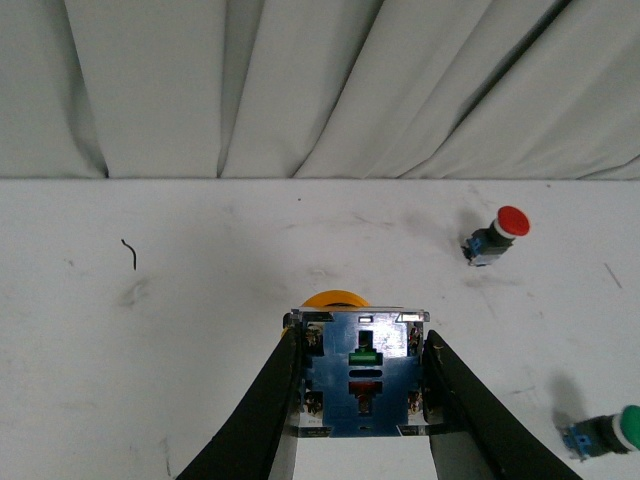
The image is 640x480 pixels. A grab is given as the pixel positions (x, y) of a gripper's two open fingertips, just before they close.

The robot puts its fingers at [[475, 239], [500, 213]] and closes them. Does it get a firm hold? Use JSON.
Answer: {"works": true}

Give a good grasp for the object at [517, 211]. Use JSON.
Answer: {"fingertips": [[478, 215], [518, 253]]}

